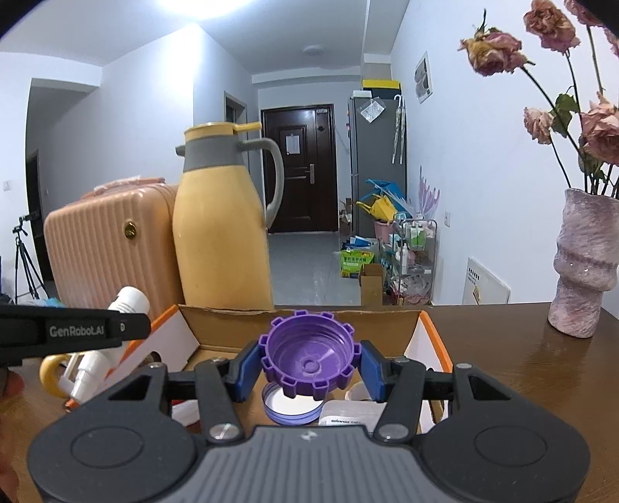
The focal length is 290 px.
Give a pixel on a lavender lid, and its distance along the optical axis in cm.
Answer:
(292, 408), 26.7 cm

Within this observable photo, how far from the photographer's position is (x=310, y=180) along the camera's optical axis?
4227 mm

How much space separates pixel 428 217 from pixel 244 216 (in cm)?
187.7

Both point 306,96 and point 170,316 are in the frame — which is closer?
point 170,316

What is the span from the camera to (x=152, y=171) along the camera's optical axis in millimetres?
2370

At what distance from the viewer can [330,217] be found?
4389 millimetres

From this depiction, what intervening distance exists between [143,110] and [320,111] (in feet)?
8.680

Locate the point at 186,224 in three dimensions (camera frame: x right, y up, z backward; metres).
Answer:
(-0.165, 0.074, -0.354)

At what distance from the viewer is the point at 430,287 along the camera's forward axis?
6.305ft

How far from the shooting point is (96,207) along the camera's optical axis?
0.343 meters

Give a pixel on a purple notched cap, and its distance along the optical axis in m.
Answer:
(310, 354), 0.142 m

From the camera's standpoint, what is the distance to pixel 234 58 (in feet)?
9.435

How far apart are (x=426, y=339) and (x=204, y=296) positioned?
0.291 m

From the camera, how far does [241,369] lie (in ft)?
0.341

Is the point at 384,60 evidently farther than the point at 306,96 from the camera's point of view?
No

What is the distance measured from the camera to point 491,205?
3.375ft

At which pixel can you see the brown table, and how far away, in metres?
(503, 368), 0.303 metres

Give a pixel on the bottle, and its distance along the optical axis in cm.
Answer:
(128, 302), 17.8 cm

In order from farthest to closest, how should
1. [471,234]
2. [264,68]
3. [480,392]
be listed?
[264,68] > [471,234] > [480,392]

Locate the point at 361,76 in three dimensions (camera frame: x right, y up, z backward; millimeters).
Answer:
(707, 2822, -3223)

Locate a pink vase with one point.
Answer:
(580,267)

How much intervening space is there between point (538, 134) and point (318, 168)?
13.507ft
